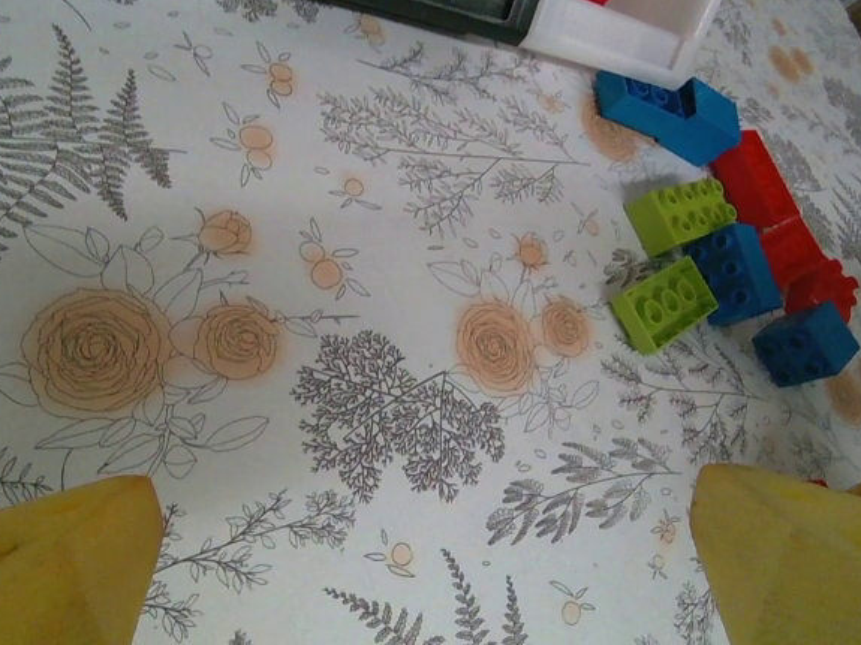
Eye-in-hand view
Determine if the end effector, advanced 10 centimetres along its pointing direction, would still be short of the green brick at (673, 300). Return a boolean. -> True
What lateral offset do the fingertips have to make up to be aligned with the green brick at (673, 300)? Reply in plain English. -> For the green brick at (673, 300): 12.9 centimetres to the right.
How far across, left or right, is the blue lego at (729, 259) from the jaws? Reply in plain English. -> From here, 16.5 centimetres to the right.
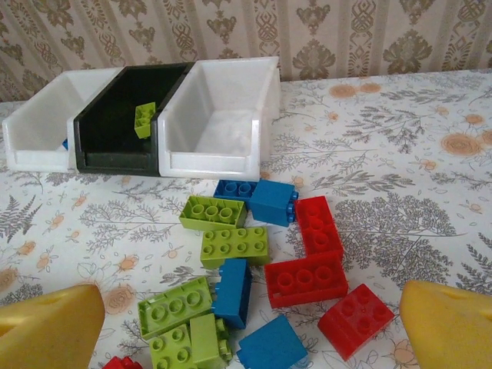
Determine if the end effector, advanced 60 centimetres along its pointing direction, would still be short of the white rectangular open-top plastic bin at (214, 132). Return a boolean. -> False
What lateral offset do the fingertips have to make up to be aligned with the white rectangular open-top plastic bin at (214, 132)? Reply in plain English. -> For the white rectangular open-top plastic bin at (214, 132): 4.8 centimetres to the left.
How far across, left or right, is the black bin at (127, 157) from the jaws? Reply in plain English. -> From here, 14.7 centimetres to the left.
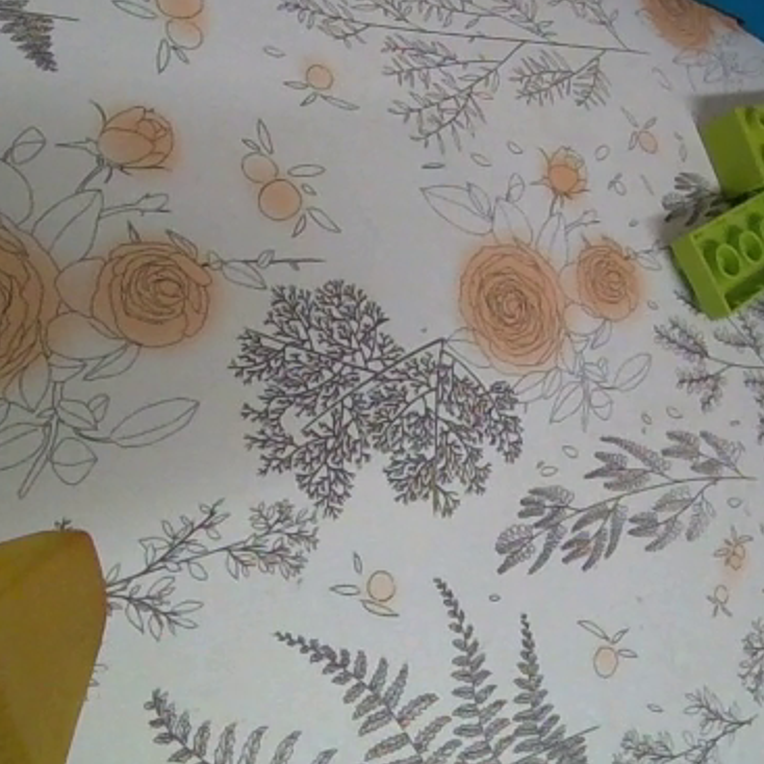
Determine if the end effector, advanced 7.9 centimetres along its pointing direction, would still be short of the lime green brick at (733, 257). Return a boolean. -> True
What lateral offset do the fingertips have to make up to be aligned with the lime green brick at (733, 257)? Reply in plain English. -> For the lime green brick at (733, 257): 10.5 centimetres to the right.
